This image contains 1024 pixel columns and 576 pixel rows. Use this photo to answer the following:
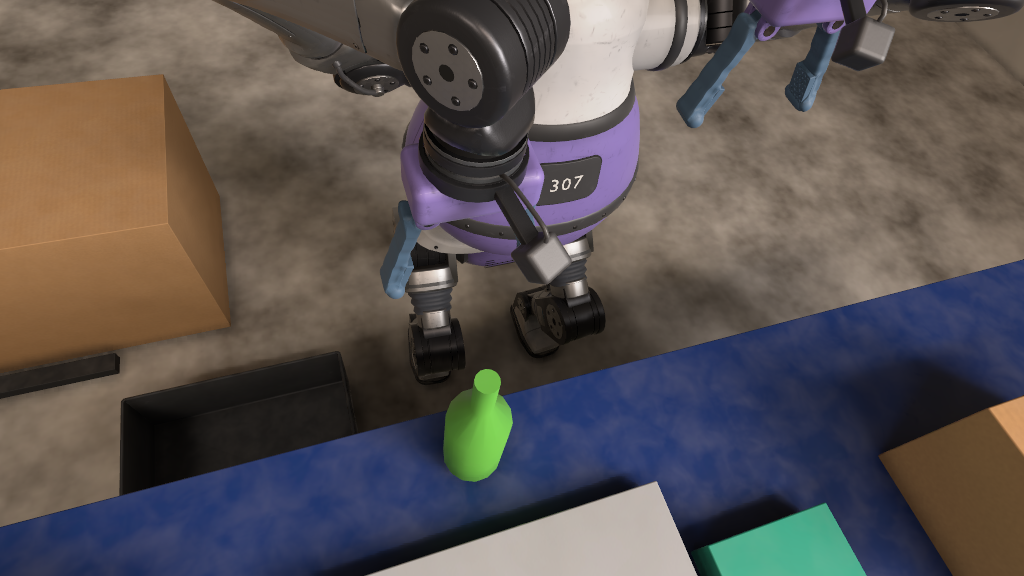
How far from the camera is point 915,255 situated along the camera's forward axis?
2.140m

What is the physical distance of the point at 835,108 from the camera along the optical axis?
254.8cm

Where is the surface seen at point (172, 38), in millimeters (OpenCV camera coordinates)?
(-1332, -979, 2272)

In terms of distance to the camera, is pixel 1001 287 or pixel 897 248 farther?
pixel 897 248

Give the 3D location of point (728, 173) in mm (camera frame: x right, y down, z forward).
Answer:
(841, -445, 2250)

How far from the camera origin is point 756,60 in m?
2.666

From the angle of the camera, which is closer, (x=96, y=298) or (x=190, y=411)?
(x=96, y=298)

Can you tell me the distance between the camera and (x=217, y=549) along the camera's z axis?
24.16 inches

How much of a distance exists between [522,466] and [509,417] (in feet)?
0.431

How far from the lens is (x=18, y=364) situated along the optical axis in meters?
1.512

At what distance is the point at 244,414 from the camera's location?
1.533 metres

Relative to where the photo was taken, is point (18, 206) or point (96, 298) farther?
point (96, 298)

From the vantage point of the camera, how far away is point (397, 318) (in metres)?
1.745

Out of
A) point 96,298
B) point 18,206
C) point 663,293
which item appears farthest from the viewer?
point 663,293

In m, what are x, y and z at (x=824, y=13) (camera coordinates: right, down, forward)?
(0.225, -0.197, 0.416)

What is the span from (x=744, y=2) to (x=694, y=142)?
1.629 meters

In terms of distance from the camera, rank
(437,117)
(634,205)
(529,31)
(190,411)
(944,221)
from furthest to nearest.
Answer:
(944,221) > (634,205) > (190,411) > (437,117) > (529,31)

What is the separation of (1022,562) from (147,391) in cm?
177.2

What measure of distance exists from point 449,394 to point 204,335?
71.5cm

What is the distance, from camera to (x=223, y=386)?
4.705 ft

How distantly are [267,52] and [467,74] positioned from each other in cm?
238.3

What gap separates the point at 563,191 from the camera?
887 millimetres

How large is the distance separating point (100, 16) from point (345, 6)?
268.1cm
